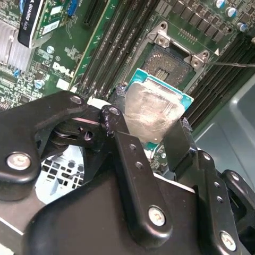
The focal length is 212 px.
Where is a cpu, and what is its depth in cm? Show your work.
Position in the image: (154, 103)
Endpoints: (125, 96), (173, 123)
Size in the image = sqrt((173 - 125)^2 + (123 - 96)^2) = 55 px
Physical size ≈ 3.9 cm
Distance = focal length * physical size / size in the image = 212 * 3.9 / 55 = 15.0 cm
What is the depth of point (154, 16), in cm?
20.9
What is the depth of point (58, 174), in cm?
32.7
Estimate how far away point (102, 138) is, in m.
0.105
